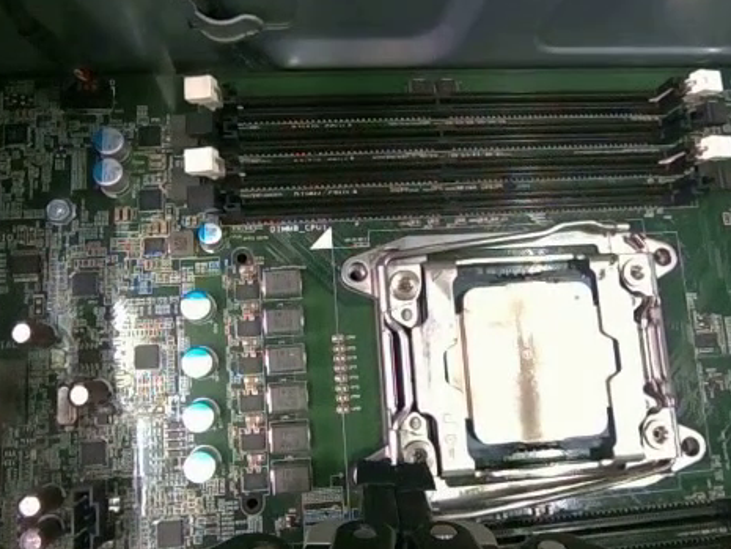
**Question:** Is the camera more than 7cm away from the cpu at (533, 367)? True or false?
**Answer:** True.

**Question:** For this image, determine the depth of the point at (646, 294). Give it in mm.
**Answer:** Close to 186mm.

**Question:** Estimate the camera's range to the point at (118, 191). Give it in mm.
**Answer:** Looks like 174mm.

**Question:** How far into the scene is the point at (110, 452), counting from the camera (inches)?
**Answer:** 6.6in or so.

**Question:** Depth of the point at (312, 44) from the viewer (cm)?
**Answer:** It's about 18.3cm away.

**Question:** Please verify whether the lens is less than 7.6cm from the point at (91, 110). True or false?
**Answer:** False.

